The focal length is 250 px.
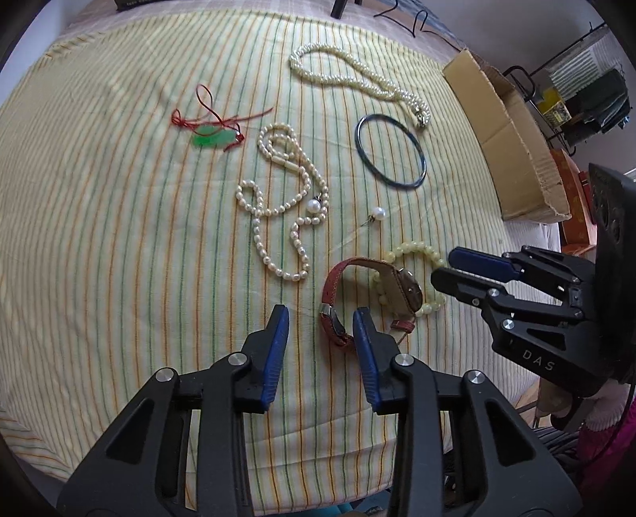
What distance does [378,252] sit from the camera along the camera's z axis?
15.6 centimetres

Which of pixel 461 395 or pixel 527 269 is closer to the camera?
pixel 461 395

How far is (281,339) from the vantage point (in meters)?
0.090

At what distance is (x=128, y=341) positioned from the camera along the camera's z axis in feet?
0.315

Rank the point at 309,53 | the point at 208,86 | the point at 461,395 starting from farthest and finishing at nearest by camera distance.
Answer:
the point at 309,53 → the point at 208,86 → the point at 461,395

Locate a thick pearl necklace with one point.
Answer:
(357, 80)

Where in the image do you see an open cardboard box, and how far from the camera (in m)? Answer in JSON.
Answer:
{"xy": [505, 131], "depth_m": 0.192}

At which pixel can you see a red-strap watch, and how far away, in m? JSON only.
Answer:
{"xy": [397, 291], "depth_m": 0.134}

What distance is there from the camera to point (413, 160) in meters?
0.186

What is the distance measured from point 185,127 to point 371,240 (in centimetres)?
14.5

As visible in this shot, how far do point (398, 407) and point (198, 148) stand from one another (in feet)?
0.543

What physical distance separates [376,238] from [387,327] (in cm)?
5.8

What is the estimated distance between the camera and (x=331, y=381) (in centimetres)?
12.8

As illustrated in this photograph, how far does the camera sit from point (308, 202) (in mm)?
143

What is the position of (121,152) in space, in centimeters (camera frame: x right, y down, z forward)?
(-12.8, -6.4, 11.0)

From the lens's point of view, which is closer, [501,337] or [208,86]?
[501,337]

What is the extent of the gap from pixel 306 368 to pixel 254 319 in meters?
0.040

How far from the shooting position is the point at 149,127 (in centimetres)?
12.0

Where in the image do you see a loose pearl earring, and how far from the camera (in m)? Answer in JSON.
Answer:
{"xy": [379, 212], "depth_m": 0.154}

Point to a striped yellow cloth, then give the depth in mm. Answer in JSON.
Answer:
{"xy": [119, 238], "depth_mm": 104}

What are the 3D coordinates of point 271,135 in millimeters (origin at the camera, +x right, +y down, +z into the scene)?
(-31, -76, 146)

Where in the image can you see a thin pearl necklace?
[283,208]

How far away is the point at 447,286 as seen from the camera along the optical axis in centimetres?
14.8
